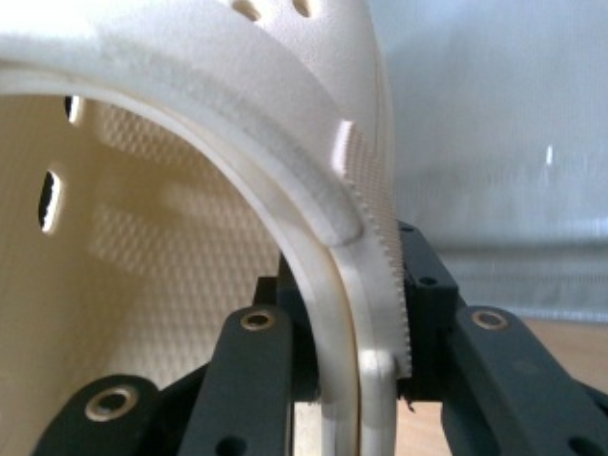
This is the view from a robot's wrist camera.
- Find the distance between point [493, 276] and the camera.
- approx. 323 millimetres
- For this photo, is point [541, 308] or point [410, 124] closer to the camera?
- point [541, 308]
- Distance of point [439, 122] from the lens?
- approx. 404 millimetres
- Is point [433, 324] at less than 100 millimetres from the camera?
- yes
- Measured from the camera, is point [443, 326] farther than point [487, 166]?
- no
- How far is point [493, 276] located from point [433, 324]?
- approx. 277 millimetres
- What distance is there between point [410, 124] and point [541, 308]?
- approx. 228 millimetres
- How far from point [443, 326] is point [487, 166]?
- approx. 311 millimetres
